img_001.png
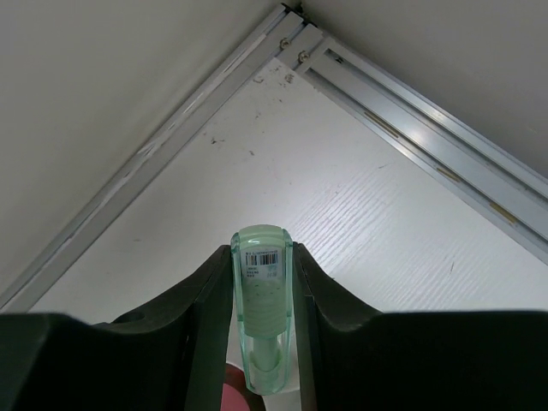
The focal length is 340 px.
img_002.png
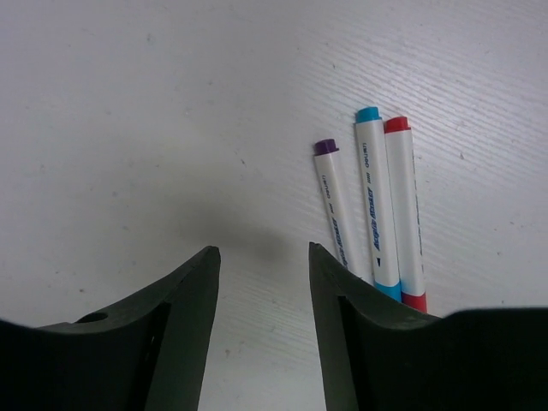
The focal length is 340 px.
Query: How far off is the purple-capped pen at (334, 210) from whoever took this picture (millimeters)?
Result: 180 mm
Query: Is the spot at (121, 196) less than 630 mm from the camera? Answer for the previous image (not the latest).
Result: Yes
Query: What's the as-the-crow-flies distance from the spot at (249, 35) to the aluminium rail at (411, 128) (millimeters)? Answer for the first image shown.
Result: 212 mm
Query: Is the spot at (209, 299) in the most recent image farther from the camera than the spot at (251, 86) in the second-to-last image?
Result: No
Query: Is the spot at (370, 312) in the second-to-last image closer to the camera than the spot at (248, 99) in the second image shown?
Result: Yes
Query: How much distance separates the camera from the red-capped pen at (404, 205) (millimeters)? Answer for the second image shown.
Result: 175 mm
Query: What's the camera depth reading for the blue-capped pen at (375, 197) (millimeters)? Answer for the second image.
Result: 177 mm
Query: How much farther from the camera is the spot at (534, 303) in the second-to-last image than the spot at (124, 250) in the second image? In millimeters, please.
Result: 70 mm
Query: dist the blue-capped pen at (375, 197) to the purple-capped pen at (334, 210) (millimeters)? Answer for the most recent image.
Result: 22 mm
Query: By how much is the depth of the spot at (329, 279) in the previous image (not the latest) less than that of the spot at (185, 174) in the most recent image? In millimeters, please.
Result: 81 mm
